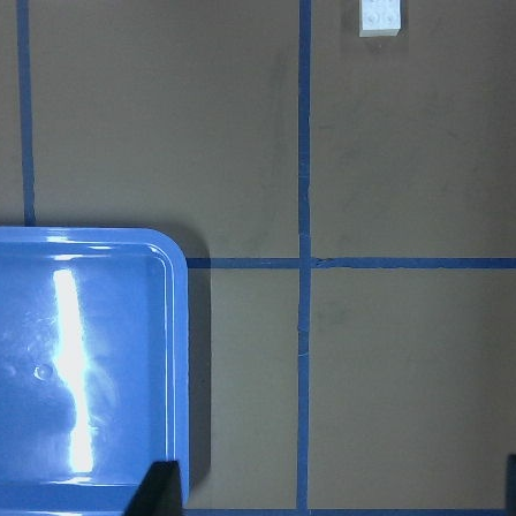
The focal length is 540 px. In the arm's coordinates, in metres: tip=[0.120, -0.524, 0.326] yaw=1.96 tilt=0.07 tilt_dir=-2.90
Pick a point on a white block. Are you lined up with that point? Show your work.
White block: at (379, 20)
Going straight down, the gripper lands at: (311, 325)
Gap right in the picture ≈ 0.062 m
Gap up in the picture ≈ 0.256 m
Picture right, in the arm's axes = (cos(yaw), sin(yaw)) = (cos(1.96), sin(1.96)) = (-0.379, 0.925)
Picture up, in the arm's axes = (-sin(yaw), cos(yaw)) = (-0.925, -0.379)
Move = gap right × picture right + gap up × picture up = 0.062 × (-0.379, 0.925) + 0.256 × (-0.925, -0.379) = (-0.260, -0.040) m
Goal = tip + move = (0.120, -0.524) + (-0.260, -0.040) = (-0.140, -0.564) m
Distance to move = √((-0.260)² + (-0.040)²) = 0.263 m
Lined up (within 0.02 m)? 0.263 ≥ 0.02, so no
